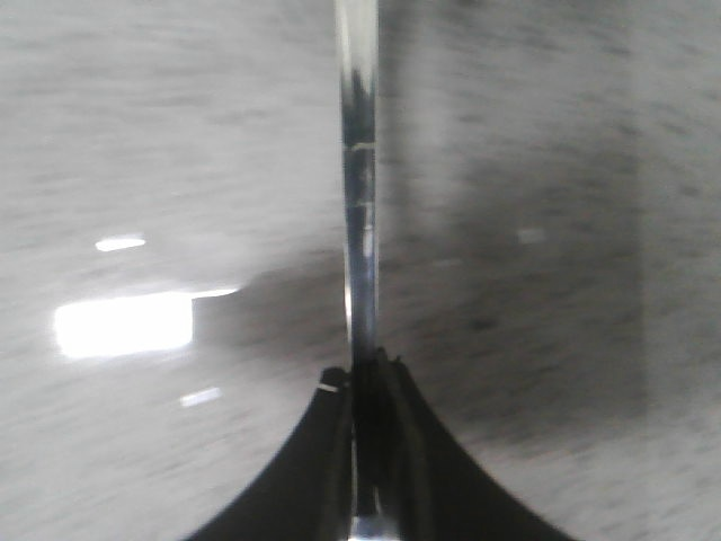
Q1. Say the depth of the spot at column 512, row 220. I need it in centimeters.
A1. 13.0cm from the camera.

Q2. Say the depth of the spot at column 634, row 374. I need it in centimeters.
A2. 13.6cm from the camera.

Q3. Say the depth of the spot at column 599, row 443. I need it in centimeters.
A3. 14.0cm from the camera.

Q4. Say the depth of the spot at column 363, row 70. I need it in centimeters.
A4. 11.0cm from the camera.

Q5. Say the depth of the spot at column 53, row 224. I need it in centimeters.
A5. 13.4cm from the camera.

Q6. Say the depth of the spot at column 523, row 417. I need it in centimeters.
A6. 13.9cm from the camera.

